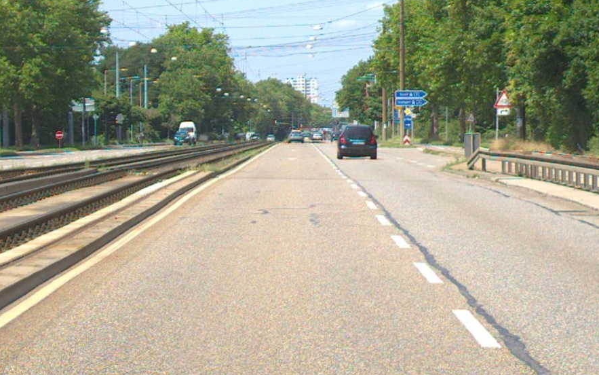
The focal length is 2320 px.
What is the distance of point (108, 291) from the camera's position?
19279 mm

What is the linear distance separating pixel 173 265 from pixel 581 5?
181ft

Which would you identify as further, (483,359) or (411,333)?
(411,333)

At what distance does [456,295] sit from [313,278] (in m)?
2.00

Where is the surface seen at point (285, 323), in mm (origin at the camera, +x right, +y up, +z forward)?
(-97, -951, 16410)

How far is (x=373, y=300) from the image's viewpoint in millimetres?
18565

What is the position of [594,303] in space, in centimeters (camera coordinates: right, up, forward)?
(236, -92, 1864)

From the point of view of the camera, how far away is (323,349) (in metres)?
14.6

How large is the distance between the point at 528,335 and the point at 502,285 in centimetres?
499

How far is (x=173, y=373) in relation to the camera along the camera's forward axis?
13.4 meters

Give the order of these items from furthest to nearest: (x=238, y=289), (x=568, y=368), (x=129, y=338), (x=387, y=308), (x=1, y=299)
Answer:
(x=238, y=289) → (x=387, y=308) → (x=1, y=299) → (x=129, y=338) → (x=568, y=368)

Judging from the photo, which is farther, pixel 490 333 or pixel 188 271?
pixel 188 271

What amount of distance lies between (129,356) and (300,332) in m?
1.86

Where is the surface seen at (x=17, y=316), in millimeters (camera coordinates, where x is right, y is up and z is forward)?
(-2041, -921, 16854)

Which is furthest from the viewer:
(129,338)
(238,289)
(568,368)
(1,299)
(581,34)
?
(581,34)

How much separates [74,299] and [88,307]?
2.17 ft

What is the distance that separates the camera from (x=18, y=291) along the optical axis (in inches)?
686

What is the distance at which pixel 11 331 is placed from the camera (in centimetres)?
1564

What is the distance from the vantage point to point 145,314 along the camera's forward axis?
55.9ft

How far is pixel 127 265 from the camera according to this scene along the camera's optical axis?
2256cm

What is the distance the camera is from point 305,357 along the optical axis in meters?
14.2

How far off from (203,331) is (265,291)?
370 centimetres

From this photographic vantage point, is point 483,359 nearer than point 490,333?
Yes
